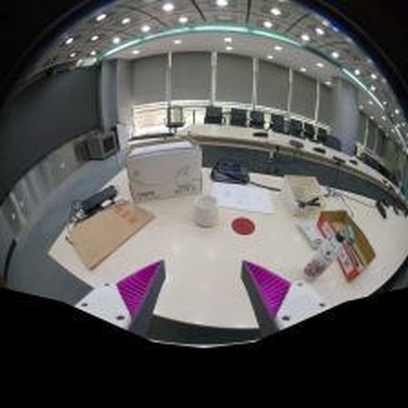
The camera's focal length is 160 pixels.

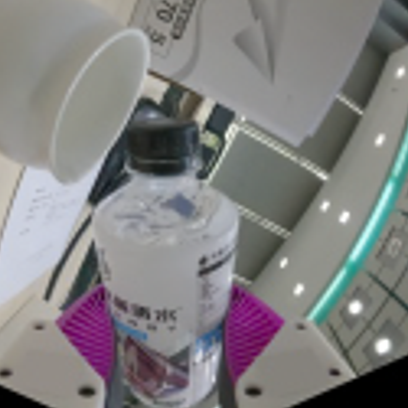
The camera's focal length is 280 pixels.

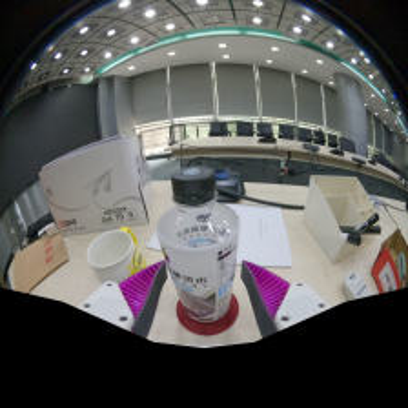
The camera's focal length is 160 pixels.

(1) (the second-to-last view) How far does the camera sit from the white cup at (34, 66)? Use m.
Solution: 0.079 m or so.
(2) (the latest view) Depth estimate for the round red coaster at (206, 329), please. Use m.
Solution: The round red coaster at (206, 329) sits about 0.163 m away.
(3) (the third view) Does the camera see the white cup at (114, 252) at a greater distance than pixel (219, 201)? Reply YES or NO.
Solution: NO
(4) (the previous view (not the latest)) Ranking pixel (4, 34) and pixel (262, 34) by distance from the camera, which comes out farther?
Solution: pixel (262, 34)
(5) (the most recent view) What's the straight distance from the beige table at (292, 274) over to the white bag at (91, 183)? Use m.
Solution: Around 0.454 m, point to point.
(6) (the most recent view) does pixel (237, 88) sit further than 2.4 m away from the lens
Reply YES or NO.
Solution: YES
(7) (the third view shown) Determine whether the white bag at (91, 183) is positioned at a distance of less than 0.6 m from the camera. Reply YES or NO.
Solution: YES
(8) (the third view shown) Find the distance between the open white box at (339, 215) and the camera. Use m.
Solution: It's roughly 0.295 m from the lens.
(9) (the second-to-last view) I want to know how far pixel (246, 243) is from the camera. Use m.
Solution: Depth: 5.607 m.
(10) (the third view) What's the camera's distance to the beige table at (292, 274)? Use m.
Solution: Its depth is about 0.228 m.
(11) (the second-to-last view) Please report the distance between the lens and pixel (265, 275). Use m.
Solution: Roughly 5.405 m.
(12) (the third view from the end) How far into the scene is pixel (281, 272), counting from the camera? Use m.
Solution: Somewhere near 0.422 m.
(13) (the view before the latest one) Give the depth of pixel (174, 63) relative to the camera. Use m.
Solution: Its depth is about 0.267 m.
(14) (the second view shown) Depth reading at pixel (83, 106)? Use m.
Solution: Around 0.152 m.
